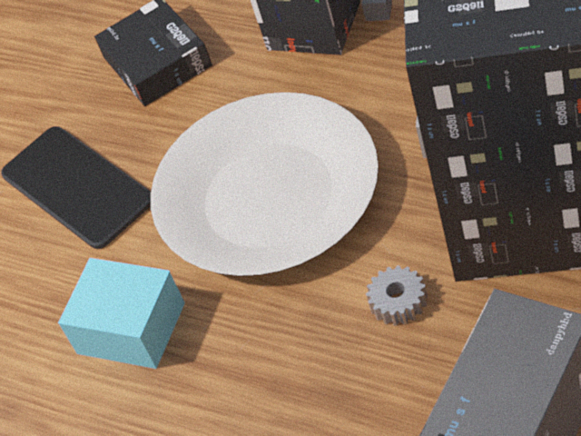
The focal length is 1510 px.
- Say the depth of the plate near (263,183).
- about 1.25 m
- Tell me how far into the scene the phone near (77,187) sits, measured from the camera.
- about 1.29 m
- Camera-to-block near (377,9) range?
- about 1.34 m
- Which one's further back, the gear near (398,304) or the surface at (307,40)?
- the surface at (307,40)
- For this photo, is the surface at (576,172) or the surface at (409,163) closer to the camera?
- the surface at (576,172)
- Estimate how far the plate near (263,183) lies from the gear near (398,304) in the physical scene.
- about 0.18 m
- Compute the norm of the vector from the phone near (77,187) to the block near (377,9).
- about 0.31 m
- Can you measure the surface at (61,225) to the surface at (378,270)?
- about 0.28 m
